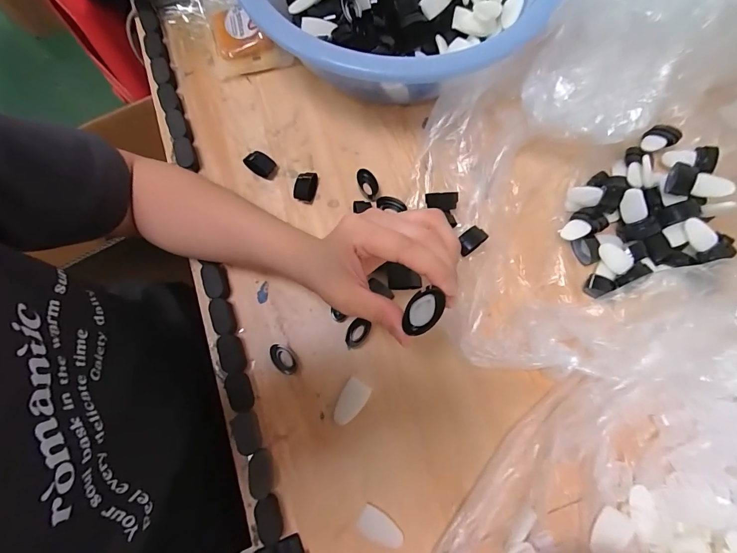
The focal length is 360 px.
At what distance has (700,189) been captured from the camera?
1.189ft

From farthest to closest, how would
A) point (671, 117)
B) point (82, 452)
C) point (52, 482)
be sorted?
point (671, 117) > point (82, 452) > point (52, 482)

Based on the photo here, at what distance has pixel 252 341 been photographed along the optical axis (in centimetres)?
37.1

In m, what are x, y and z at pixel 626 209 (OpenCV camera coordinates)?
(0.267, -0.069, 0.376)

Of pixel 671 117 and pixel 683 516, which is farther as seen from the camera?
pixel 671 117

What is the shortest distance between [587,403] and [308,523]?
27.3 centimetres

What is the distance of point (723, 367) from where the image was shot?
1.001ft

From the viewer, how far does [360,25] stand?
41.8 centimetres

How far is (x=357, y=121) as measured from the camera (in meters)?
0.431

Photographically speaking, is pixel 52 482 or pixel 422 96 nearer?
pixel 52 482

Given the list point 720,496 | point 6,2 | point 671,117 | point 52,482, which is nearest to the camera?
point 52,482

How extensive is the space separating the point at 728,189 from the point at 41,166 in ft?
1.989

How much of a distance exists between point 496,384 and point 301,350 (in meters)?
0.193

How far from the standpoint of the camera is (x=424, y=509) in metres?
0.326

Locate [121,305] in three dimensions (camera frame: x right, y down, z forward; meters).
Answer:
(-0.301, 0.035, 0.443)

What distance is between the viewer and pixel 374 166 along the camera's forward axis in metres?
0.410

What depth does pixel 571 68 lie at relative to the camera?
37.3 centimetres

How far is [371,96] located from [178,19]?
0.927ft

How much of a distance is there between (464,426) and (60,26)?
67.90 inches

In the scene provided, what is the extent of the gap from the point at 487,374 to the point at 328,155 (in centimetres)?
29.0

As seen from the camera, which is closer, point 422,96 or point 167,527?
point 167,527

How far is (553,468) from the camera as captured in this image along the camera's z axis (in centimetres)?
32.5

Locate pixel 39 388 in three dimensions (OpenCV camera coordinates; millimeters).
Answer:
(-203, 69, 224)
